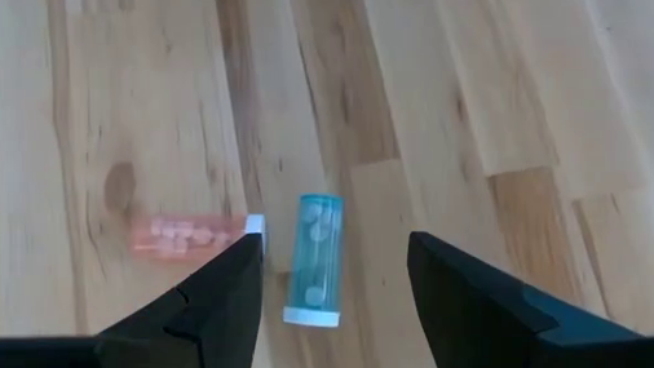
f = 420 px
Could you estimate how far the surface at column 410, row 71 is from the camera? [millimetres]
244 mm
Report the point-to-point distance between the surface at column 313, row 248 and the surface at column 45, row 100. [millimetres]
171 mm
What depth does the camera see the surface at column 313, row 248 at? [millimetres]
205 mm
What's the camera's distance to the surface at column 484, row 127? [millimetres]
241 mm
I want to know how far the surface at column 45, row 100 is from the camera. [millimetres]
223 mm
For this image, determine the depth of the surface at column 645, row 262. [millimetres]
234 mm
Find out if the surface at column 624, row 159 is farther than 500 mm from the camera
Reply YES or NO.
NO
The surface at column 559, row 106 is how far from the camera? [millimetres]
247 mm
